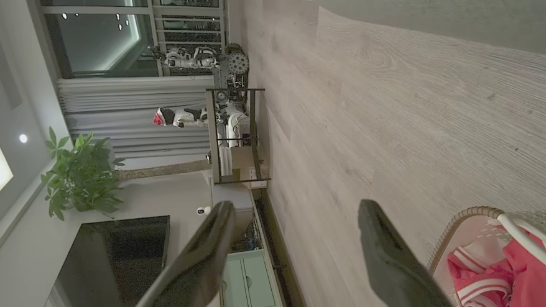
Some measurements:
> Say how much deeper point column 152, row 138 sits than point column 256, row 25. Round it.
Something like 1.3 m.
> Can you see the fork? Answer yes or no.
no
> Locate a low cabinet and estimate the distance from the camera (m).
column 248, row 284, 1.9 m
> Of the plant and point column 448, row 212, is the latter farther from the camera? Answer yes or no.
no
